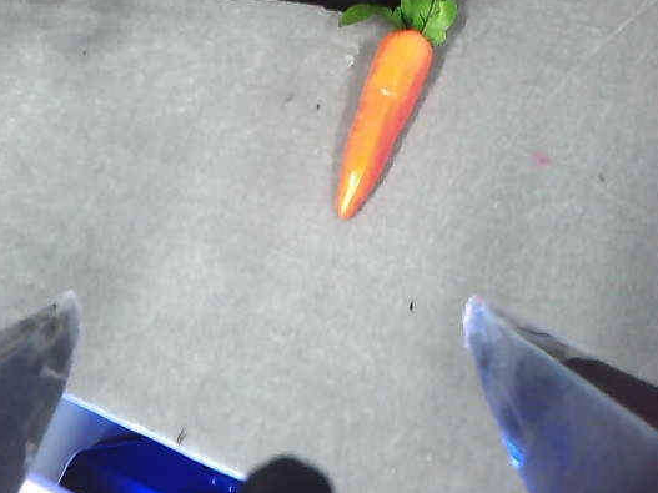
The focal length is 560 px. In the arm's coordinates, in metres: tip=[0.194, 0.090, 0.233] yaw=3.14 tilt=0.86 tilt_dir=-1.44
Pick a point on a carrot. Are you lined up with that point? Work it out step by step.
Carrot: at (423, 15)
Where the gripper would land if lowered straight down: (329, 423)
Offset right in the image ≈ 0.079 m
Offset up in the image ≈ 0.269 m
Image right, in the arm's axes = (cos(yaw), sin(yaw)) = (cos(3.14), sin(3.14)) = (-1.000, 0.002)
Image up, in the arm's axes = (-sin(yaw), cos(yaw)) = (-0.002, -1.000)
Move = offset right × image right + offset up × image up = 0.079 × (-1.000, 0.002) + 0.269 × (-0.002, -1.000) = (-0.080, -0.269) m
Target = tip + move = (0.194, 0.090) + (-0.080, -0.269) = (0.114, -0.179) m
Distance to move = √((-0.080)² + (-0.269)²) = 0.281 m
Lined up (within 0.02 m)? 0.281 ≥ 0.02, so no
